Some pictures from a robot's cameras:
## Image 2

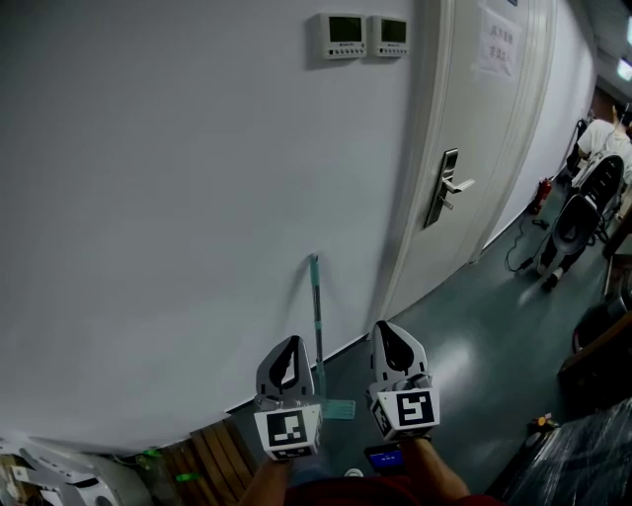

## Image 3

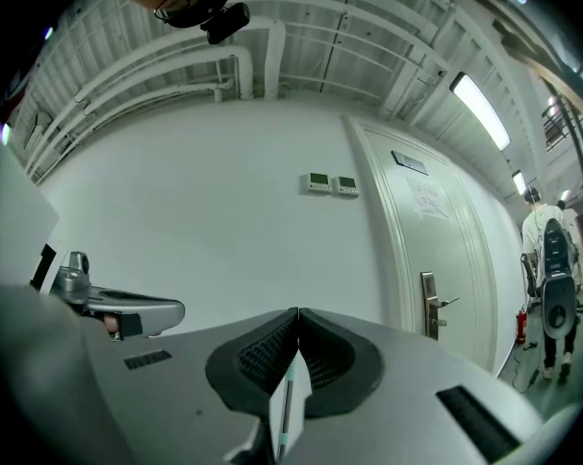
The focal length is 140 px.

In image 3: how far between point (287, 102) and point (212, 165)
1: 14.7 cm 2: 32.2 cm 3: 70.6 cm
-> 3: 70.6 cm
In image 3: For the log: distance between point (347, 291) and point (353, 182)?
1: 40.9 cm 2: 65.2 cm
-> 1: 40.9 cm
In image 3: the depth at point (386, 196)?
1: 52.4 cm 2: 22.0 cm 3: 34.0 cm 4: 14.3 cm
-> 1: 52.4 cm
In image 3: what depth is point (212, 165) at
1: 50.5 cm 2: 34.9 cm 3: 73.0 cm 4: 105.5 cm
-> 1: 50.5 cm
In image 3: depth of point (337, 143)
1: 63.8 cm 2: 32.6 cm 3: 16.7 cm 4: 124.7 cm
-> 1: 63.8 cm
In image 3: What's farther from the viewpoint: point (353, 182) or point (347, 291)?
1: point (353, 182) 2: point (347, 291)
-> 1: point (353, 182)
